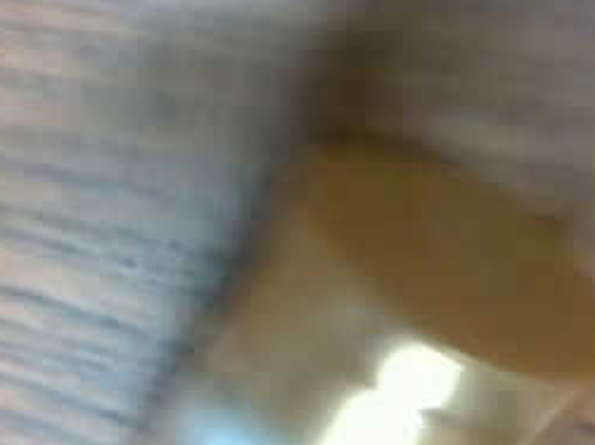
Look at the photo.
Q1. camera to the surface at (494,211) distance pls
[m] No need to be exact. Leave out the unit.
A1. 0.12

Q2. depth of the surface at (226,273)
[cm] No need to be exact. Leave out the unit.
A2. 13

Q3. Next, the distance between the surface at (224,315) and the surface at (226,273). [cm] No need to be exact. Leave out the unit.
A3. 1

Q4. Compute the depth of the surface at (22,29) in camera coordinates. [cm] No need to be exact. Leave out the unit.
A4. 12

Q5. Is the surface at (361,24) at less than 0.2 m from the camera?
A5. yes

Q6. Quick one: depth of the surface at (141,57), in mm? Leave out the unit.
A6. 118

